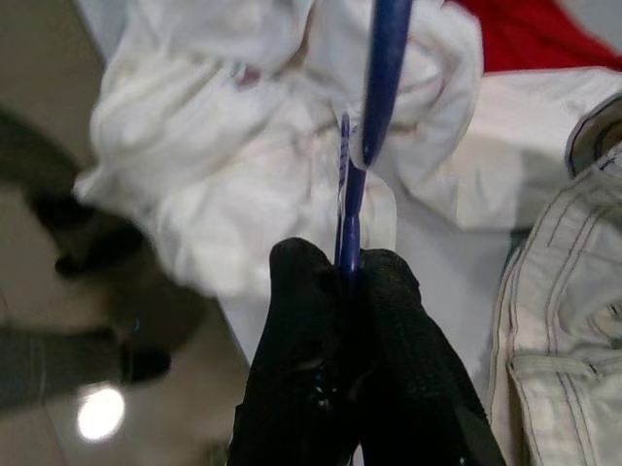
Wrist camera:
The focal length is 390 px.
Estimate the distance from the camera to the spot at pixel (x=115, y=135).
About 9.5 in.
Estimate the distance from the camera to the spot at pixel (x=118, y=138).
About 9.5 in.
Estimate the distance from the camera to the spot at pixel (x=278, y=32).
About 10.3 in.
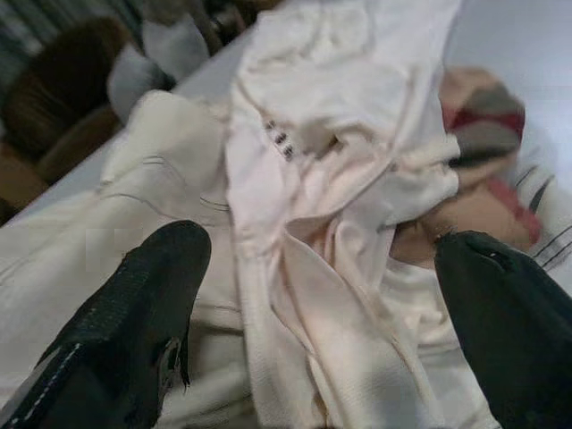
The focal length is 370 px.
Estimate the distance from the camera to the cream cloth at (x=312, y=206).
About 7.2 in.
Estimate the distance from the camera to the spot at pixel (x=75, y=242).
About 7.3 in.
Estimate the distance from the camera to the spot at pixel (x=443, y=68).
About 9.5 in.
